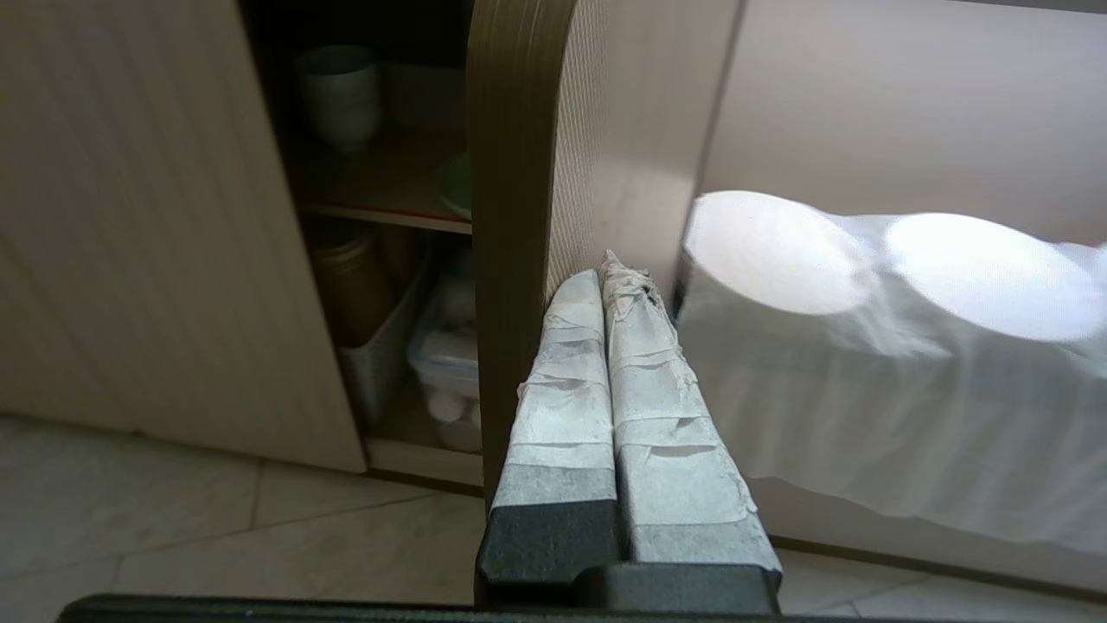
Prompt: To pick up the pale cup at (339,92), how wide is it across? Use mm. No need to be exact.
Response: Approximately 103 millimeters.

Prompt: If you measured from the camera, would the pale cup at (339,92) or the white cloth at (881,362) be closer?
Response: The white cloth.

